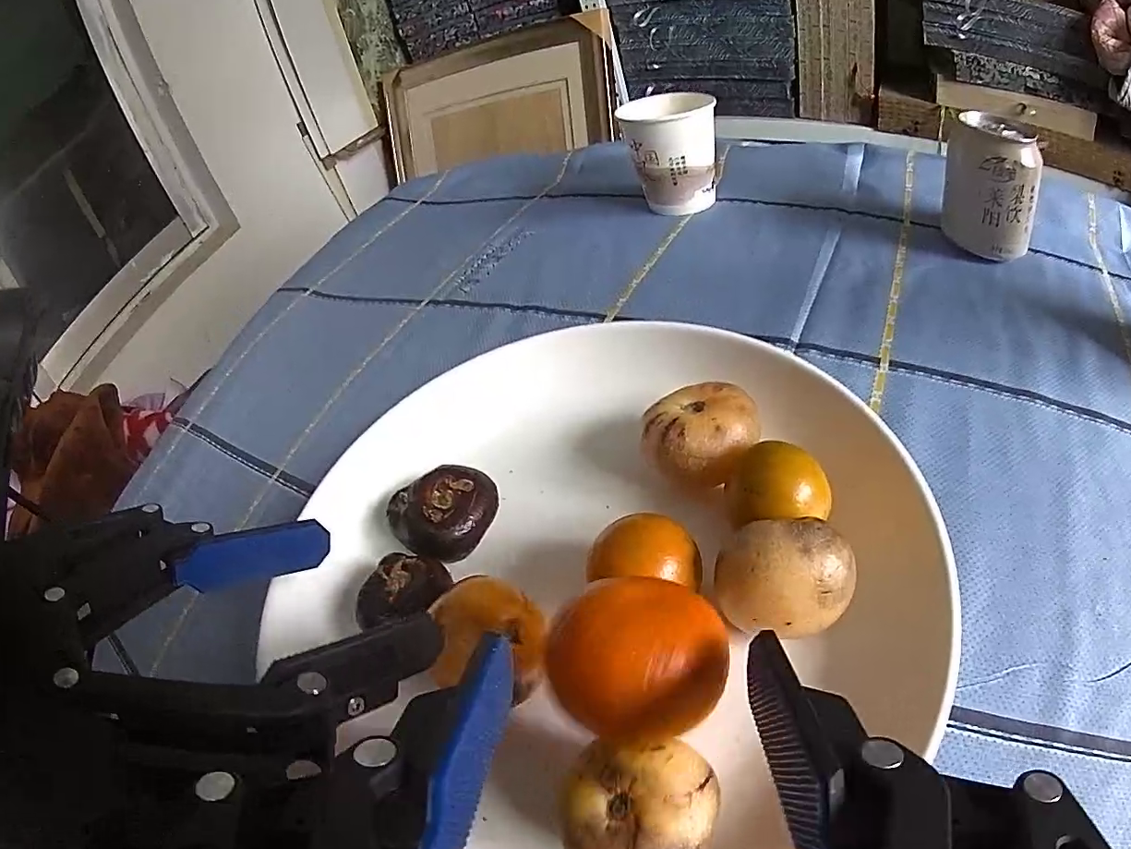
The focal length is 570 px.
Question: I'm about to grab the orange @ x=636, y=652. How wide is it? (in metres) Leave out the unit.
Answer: 0.045

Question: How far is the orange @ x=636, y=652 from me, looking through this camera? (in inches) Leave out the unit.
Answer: 5.1

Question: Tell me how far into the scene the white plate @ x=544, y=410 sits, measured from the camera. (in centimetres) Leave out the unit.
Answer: 25.9

